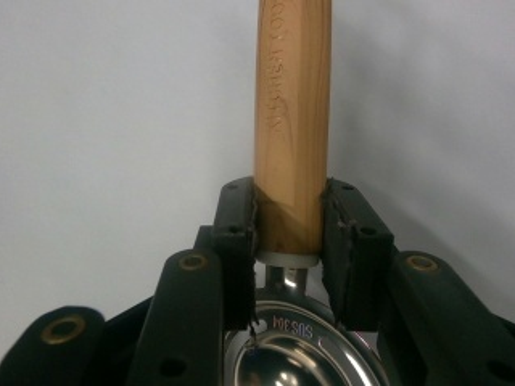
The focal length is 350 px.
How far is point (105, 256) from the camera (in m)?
0.157
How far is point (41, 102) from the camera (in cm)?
18.9
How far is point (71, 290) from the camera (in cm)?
15.7
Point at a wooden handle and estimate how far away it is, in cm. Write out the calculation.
Location: (293, 28)
Opposite edges: (256, 125), (327, 127)
Size in the image = √((327 − 256)² + (127 − 125)²) = 71 px
Actual size ≈ 1.9 cm
Depth = focal length × actual size ÷ size in the image = 350 × 1.9 ÷ 71 = 9.4 cm
